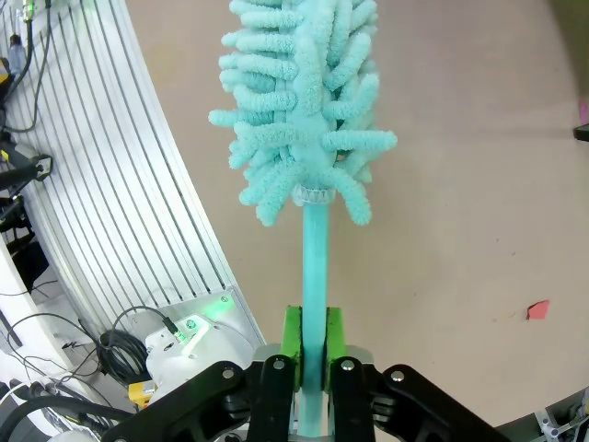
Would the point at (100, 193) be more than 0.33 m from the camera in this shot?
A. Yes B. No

A

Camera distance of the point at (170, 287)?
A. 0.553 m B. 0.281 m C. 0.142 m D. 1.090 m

A

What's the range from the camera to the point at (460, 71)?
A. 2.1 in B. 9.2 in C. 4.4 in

B

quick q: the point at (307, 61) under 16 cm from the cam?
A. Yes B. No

A

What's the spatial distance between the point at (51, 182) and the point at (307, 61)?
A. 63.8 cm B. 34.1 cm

A

